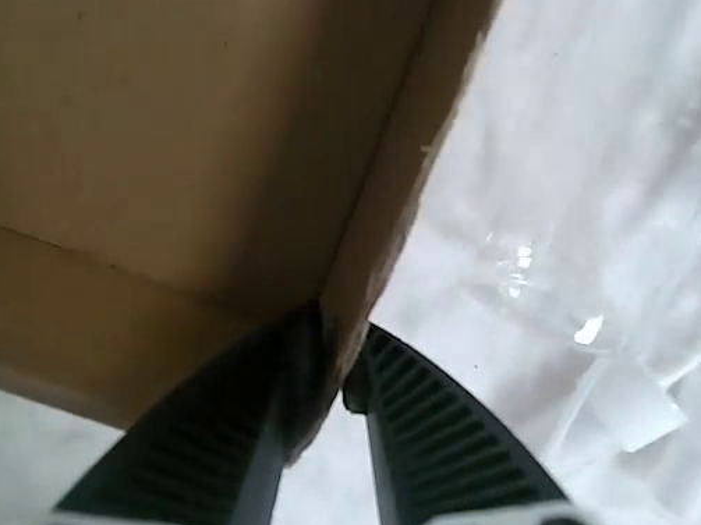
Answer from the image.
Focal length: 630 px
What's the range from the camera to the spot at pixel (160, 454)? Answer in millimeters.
approximately 91 millimeters
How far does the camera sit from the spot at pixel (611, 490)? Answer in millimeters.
approximately 189 millimeters
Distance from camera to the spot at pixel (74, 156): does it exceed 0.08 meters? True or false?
true
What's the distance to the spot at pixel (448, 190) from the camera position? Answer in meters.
approximately 0.155 meters
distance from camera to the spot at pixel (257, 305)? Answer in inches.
approximately 6.6 inches
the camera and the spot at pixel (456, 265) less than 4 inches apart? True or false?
false
